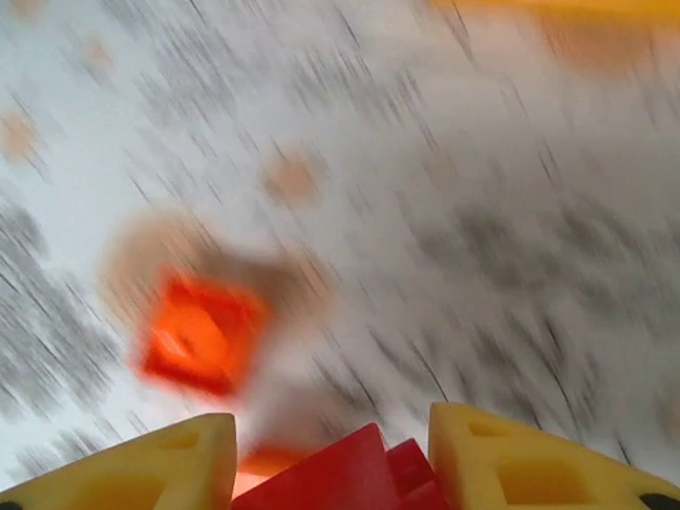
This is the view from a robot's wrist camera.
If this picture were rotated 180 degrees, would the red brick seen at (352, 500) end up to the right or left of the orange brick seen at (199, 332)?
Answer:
left
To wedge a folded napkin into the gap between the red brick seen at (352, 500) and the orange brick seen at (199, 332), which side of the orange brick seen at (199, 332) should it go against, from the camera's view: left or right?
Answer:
right
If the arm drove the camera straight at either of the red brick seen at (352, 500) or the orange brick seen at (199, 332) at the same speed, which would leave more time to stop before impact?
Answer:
the orange brick
